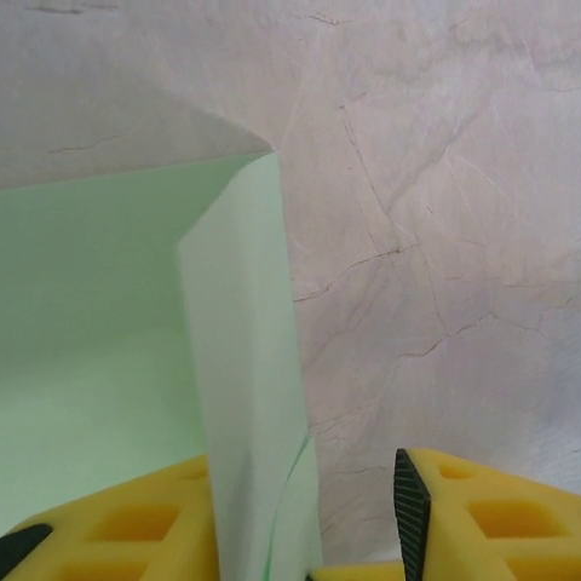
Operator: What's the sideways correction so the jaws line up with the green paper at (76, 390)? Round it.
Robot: left: 2 in
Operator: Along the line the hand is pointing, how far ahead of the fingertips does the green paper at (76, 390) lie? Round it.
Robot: 1 in
